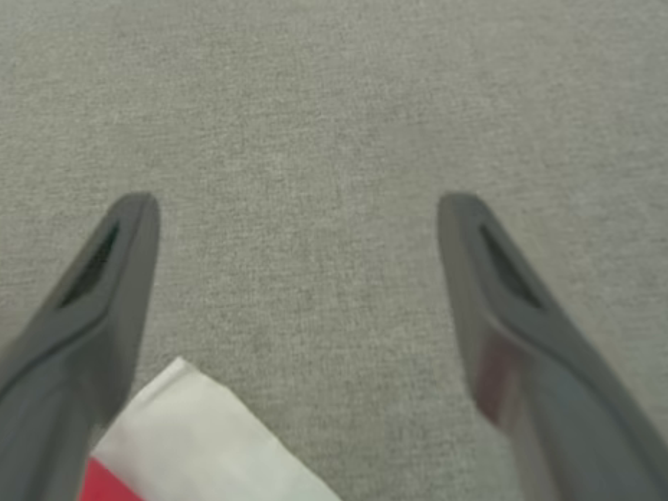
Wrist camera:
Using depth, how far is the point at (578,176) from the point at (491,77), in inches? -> 2.4 in
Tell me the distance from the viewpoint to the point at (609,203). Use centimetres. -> 24.2 cm
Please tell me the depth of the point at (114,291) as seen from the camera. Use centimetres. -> 8.6 cm
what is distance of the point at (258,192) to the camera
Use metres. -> 0.255 m
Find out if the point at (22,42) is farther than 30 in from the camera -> No
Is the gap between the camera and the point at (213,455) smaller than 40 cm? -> Yes
